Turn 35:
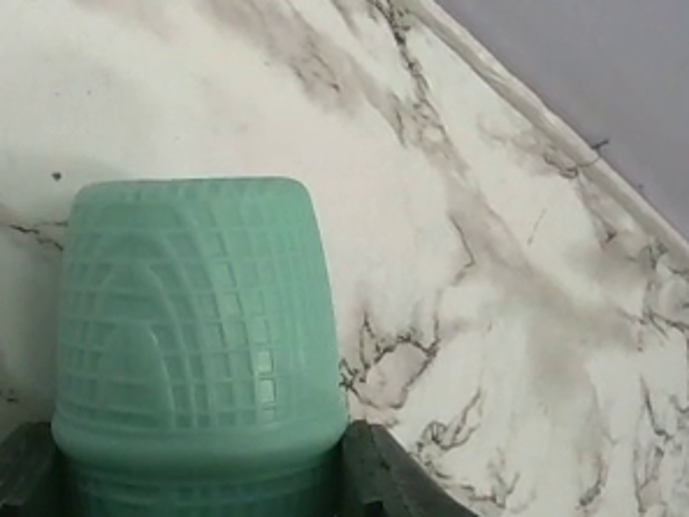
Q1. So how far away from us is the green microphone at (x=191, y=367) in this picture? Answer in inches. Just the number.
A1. 4.2

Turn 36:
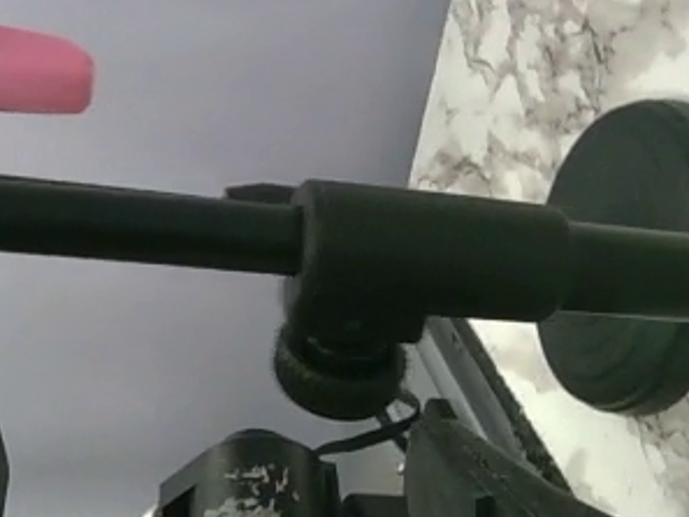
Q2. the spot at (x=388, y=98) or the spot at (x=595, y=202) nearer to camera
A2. spot at (x=595, y=202)

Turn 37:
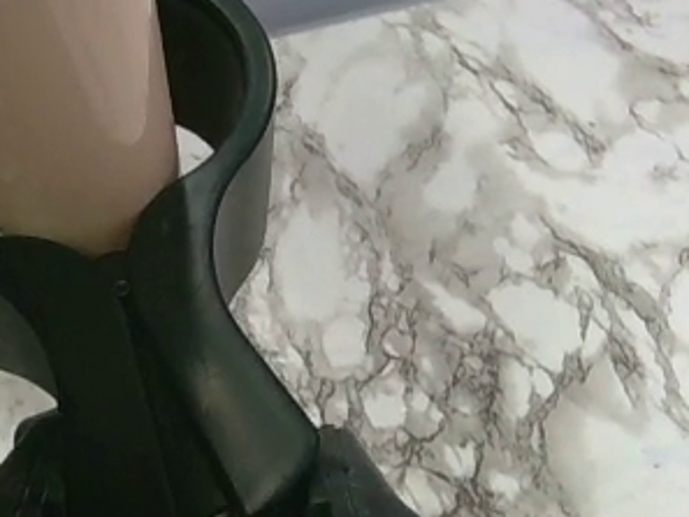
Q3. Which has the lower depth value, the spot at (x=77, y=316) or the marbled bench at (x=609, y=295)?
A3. spot at (x=77, y=316)

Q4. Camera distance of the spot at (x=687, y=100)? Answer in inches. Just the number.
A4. 23.6

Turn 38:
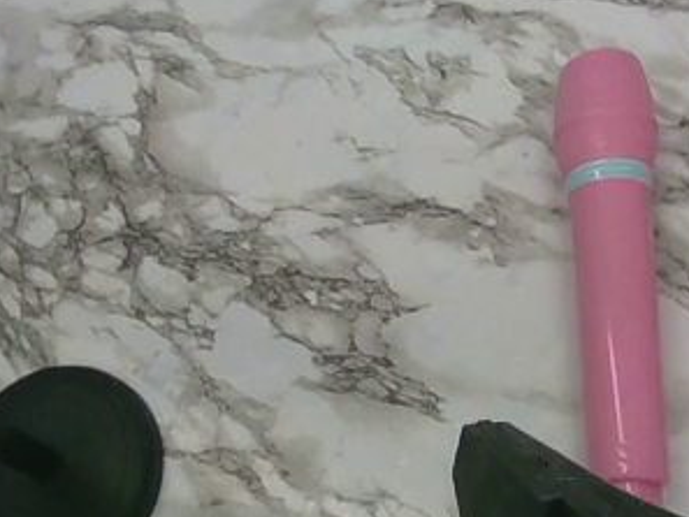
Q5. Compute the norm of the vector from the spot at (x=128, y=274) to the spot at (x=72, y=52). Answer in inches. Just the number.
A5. 6.7

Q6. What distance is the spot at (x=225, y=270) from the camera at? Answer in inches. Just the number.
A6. 18.8

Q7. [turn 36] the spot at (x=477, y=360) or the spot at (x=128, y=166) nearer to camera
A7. spot at (x=477, y=360)

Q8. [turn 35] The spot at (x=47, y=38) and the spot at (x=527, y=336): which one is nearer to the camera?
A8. spot at (x=47, y=38)

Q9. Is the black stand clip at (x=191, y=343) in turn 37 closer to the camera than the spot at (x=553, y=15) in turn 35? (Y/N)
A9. Y.

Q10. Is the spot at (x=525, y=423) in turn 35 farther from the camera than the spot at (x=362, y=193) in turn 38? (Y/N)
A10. N.

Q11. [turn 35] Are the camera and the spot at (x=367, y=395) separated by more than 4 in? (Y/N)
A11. Y.

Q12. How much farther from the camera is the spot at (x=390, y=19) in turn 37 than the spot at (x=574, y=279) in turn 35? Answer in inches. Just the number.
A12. 14.0

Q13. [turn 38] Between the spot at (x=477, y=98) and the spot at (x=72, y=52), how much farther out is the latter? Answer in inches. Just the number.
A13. 3.0

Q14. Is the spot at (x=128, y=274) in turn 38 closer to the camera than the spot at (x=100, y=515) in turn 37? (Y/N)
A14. N.

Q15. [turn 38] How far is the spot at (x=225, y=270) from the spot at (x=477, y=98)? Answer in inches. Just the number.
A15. 6.2

